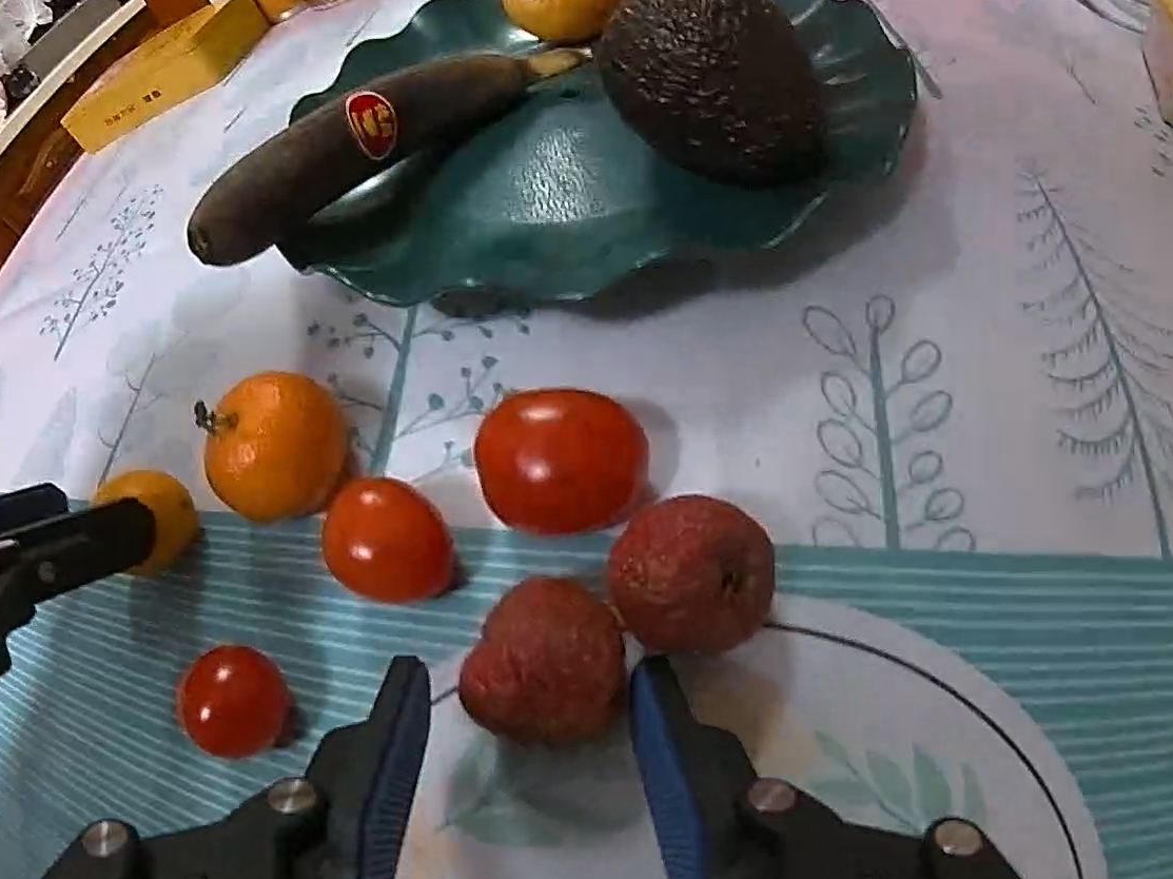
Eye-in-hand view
Judged by actual dimensions rather than image size, the smaller of the red lychee and the avocado is the red lychee.
toward the red lychee, the camera-relative depth direction for the green plate at pixel (558, 202): closer
Carrying the stalked orange at pixel (273, 445) to the green plate at pixel (558, 202) means a horizontal move to the right in the frame.
Camera depth of the red lychee relative to the dark banana: closer.
Toward the red lychee, the stalked orange at pixel (273, 445) must move in the image in this vertical direction: down.
The way the dark banana must go, vertically in the frame, to land at the stalked orange at pixel (273, 445) is down.
To place the dark banana at the red lychee, the robot would have to move it horizontally to the right in the image.
Going from the stalked orange at pixel (273, 445) to the avocado at pixel (710, 76) in camera left/right, up/down and forward/back terms: 10.7 centimeters to the right, 9.5 centimeters up and 1.1 centimeters back.
